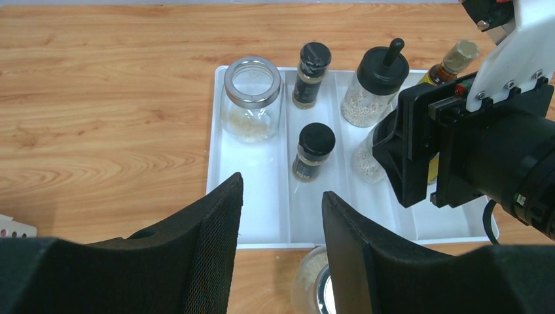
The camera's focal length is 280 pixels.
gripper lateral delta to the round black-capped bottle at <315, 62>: 0.04 meters right.
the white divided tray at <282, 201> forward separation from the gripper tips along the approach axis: 0.13 meters.
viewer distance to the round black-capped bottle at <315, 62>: 0.36 meters.
